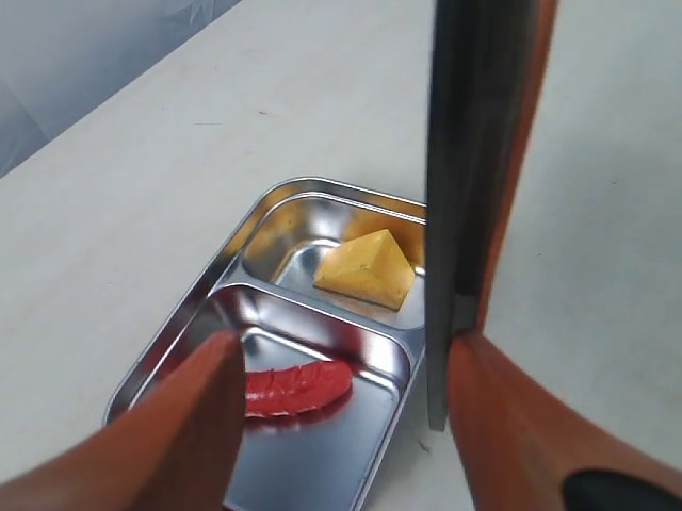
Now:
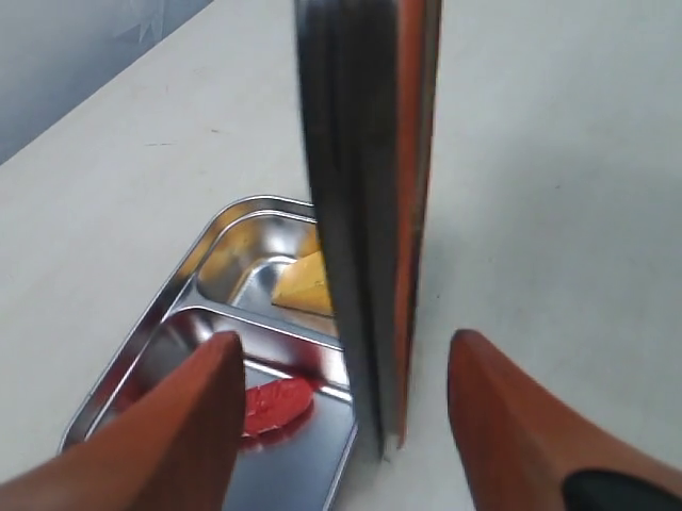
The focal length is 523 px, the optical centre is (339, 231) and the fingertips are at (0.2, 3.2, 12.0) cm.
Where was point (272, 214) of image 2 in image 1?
[318, 196]
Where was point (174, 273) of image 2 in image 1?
[221, 249]
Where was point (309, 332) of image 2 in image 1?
[351, 315]
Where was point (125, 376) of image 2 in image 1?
[171, 345]
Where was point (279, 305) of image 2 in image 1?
[321, 287]
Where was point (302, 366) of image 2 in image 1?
[342, 349]
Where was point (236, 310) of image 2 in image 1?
[279, 289]
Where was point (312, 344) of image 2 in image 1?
[354, 327]
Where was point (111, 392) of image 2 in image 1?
[158, 360]
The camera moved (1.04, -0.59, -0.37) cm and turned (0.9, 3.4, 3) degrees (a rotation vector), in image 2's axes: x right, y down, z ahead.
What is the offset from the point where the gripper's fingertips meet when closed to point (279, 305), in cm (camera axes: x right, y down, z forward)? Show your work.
In image 1: (321, 287)
Lens distortion: small
Without the rotation = (321, 287) rotated by (-0.9, -3.4, -3) degrees = (293, 297)
Parallax in x = 293 - 279 = 14 px
Pixels from centre = 293 - 339 = -46 px
Depth = (focal length * move right - pixels from centre * move ahead) / parallax = (523 * 1.04 - (-46) * (-0.37)) / 14 = (543.92 - 17.02) / 14 = 526.9 / 14 = 37.6 cm
Right of the camera = (x - centre x) * depth / focal length = (279 - 339) * 37.6 / 523 = -4.3 cm
Down from the camera = (y - centre y) * depth / focal length = (305 - 231) * 37.6 / 523 = 5.3 cm
From the fingertips = (right, down, depth) - fingertips = (-4.3, 5.3, 37.6) - (0.2, 3.2, 12.0) = (-4.5, 2.1, 25.6) cm
Would the fingertips close on that exact spot? no
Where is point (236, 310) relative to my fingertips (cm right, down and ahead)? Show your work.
In image 1: (279, 289)
Lens distortion: small
Without the rotation = (279, 289) rotated by (-0.9, -3.4, -3) degrees = (251, 302)
Parallax in x = 251 - 236 = 15 px
Pixels from centre = 251 - 339 = -88 px
Depth = (focal length * move right - pixels from centre * move ahead) / parallax = (523 * 1.04 - (-88) * (-0.37)) / 15 = (543.92 - 32.56) / 15 = 511.36 / 15 = 34.1 cm
Right of the camera = (x - centre x) * depth / focal length = (236 - 339) * 34.1 / 523 = -6.7 cm
Down from the camera = (y - centre y) * depth / focal length = (310 - 231) * 34.1 / 523 = 5.2 cm
From the fingertips = (right, down, depth) - fingertips = (-6.7, 5.2, 34.1) - (0.2, 3.2, 12.0) = (-6.9, 2.0, 22.1) cm
Would the fingertips close on that exact spot? no
